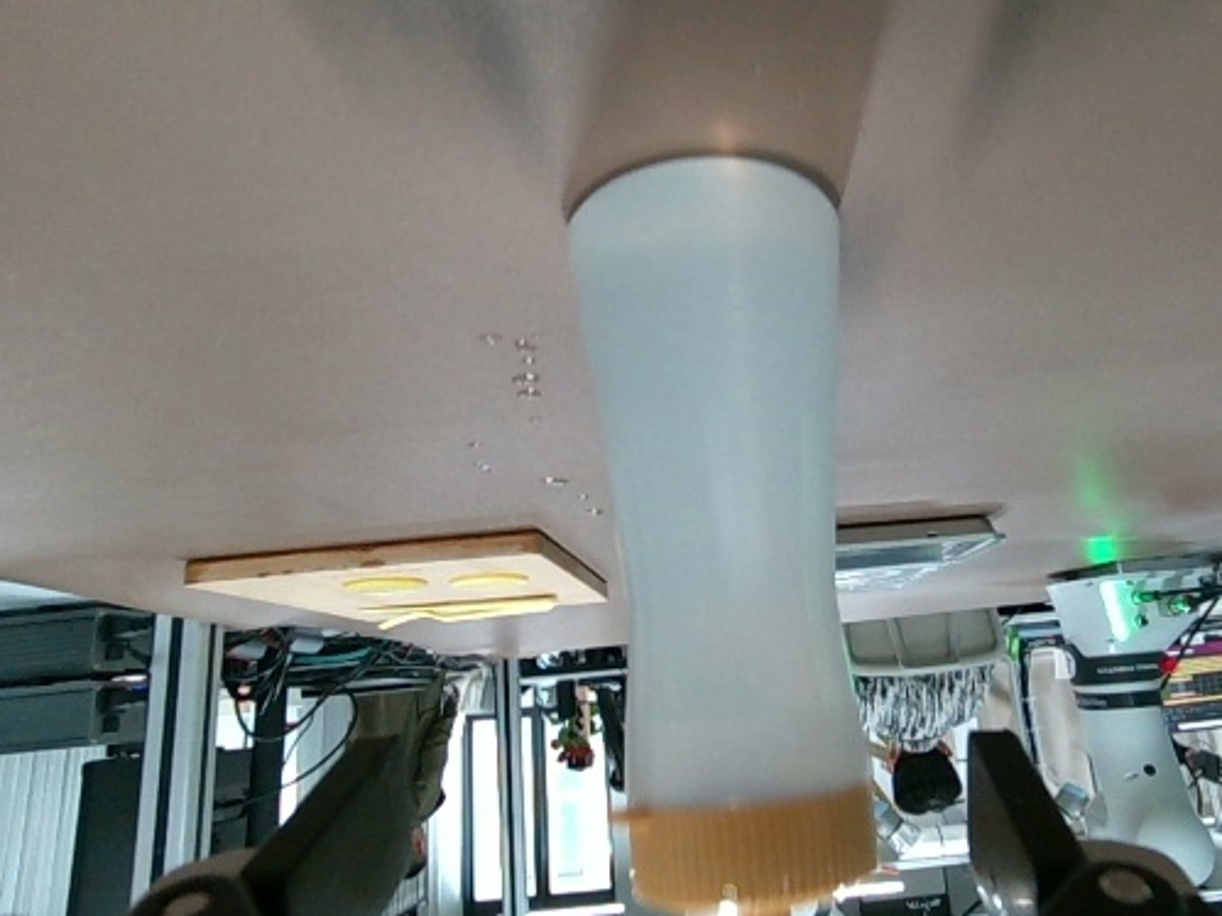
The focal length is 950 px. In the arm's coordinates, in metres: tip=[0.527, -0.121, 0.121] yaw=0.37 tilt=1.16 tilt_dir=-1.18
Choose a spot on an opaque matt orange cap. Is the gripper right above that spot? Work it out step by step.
Opaque matt orange cap: at (726, 853)
Where the gripper would land: (656, 114)
Gap right in the picture: about 0.004 m
Gap up in the picture: about -0.025 m
Picture right, in the arm's axes = (cos(yaw), sin(yaw)) = (cos(0.37), sin(0.37)) = (0.932, 0.362)
Picture up, in the arm's axes = (-sin(yaw), cos(yaw)) = (-0.362, 0.932)
Move = gap right * picture right + gap up * picture up = 0.004 * (0.932, 0.362) + (-0.025) * (-0.362, 0.932) = (0.013, -0.022) m
New position = tip + move = (0.527, -0.121) + (0.013, -0.022) = (0.540, -0.143) m
Length of the move = sqrt(0.013^2 + (-0.022)^2) = 0.026 m
Lined up (within 0.02 m)? 0.026 >= 0.02, so no
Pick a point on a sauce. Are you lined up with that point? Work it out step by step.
Sauce: at (711, 540)
Where the gripper would land: (656, 114)
Gap right in the picture: about 0.005 m
Gap up in the picture: about -0.026 m
Picture right, in the arm's axes = (cos(yaw), sin(yaw)) = (cos(0.37), sin(0.37)) = (0.932, 0.362)
Picture up, in the arm's axes = (-sin(yaw), cos(yaw)) = (-0.362, 0.932)
Move = gap right * picture right + gap up * picture up = 0.005 * (0.932, 0.362) + (-0.026) * (-0.362, 0.932) = (0.014, -0.022) m
New position = tip + move = (0.527, -0.121) + (0.014, -0.022) = (0.541, -0.143) m
Length of the move = sqrt(0.014^2 + (-0.022)^2) = 0.026 m
Lined up (within 0.02 m)? 0.026 >= 0.02, so no
